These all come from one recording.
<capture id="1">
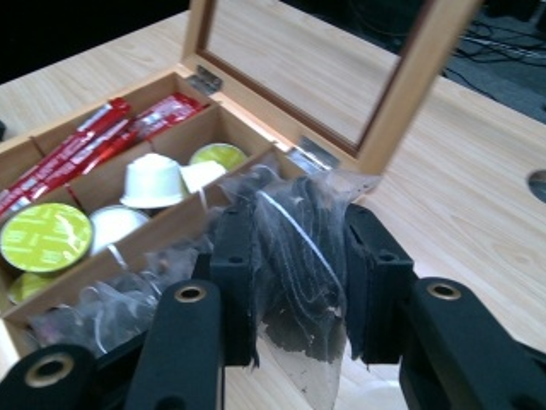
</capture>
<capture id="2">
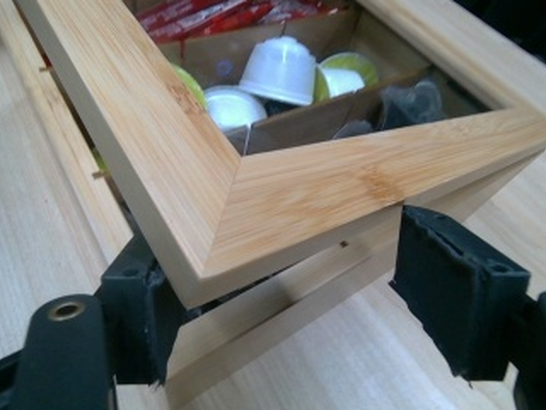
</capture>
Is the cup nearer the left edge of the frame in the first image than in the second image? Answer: yes
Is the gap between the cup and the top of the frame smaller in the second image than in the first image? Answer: yes
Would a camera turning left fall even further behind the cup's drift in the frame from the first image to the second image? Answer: yes
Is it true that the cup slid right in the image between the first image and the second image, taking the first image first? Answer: yes
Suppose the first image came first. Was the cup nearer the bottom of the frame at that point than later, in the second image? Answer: yes
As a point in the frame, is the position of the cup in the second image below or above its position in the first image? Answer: above
